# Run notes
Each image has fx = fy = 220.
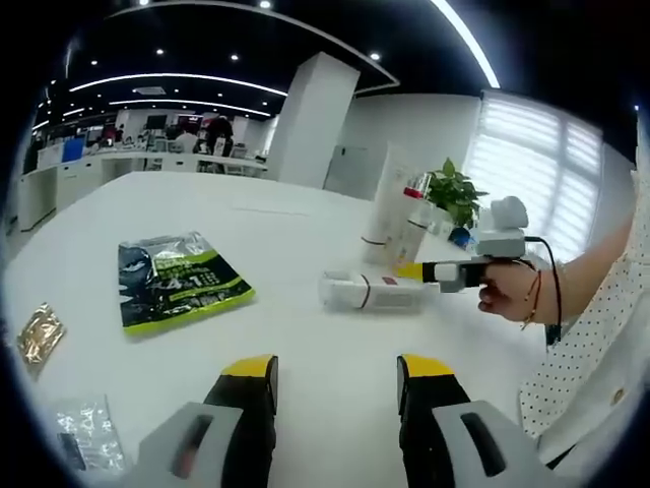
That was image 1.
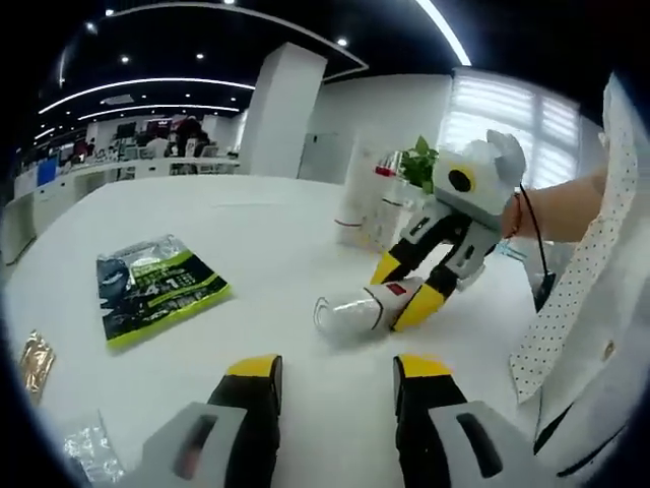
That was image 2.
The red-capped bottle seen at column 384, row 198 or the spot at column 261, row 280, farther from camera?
The red-capped bottle seen at column 384, row 198.
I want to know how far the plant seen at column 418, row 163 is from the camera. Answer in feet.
~2.8 ft.
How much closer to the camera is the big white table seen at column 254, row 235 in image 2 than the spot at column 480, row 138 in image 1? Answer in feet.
4.9 ft.
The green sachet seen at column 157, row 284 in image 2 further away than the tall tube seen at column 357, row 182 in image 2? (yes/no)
No.
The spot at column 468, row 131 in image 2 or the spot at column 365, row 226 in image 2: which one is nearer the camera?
The spot at column 365, row 226 in image 2.
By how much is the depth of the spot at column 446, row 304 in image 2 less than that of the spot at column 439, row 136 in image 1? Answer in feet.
6.3 ft.
